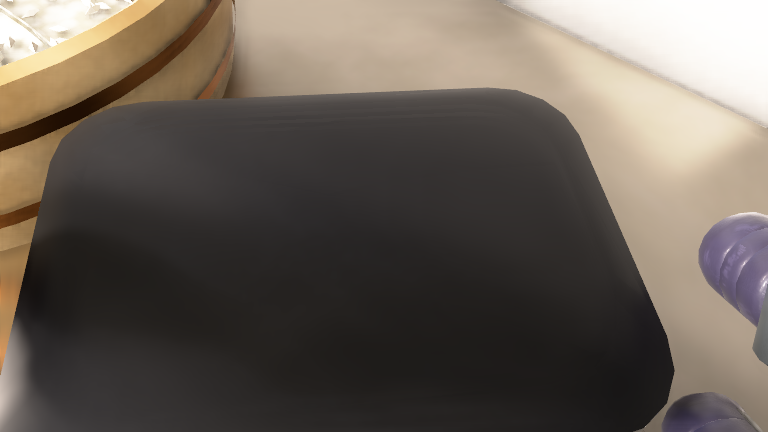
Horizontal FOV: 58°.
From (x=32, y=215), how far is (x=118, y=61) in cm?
5.5

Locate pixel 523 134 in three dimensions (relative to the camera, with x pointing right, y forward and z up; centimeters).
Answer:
(3.5, 17.2, 2.0)

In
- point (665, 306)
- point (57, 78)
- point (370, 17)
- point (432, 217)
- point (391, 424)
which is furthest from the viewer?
point (370, 17)

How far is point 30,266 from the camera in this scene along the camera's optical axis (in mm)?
144

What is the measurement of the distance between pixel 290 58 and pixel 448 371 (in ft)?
0.600

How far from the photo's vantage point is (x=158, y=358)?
0.128 meters

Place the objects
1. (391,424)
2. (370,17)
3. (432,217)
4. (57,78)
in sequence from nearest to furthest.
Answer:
1. (391,424)
2. (432,217)
3. (57,78)
4. (370,17)

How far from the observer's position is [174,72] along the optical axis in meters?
0.216

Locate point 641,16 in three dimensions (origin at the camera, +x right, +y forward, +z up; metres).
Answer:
(0.104, 0.278, 0.080)

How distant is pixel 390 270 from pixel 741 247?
69 mm

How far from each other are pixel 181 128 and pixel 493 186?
0.076 meters

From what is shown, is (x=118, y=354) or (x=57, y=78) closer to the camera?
(x=118, y=354)

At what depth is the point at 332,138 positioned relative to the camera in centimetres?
16.7

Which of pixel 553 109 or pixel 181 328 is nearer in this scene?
pixel 181 328

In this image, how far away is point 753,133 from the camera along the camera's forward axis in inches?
10.54

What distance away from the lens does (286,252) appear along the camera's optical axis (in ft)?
0.476

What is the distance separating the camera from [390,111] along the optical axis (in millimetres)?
175

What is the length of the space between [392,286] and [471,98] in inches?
2.50

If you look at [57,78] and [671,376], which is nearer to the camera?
[671,376]

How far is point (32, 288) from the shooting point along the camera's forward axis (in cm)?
14.0

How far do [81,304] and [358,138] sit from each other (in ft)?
0.237

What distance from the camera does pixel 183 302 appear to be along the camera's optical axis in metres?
0.136

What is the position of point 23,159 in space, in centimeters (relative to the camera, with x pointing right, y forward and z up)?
(-9.9, 19.0, 1.6)
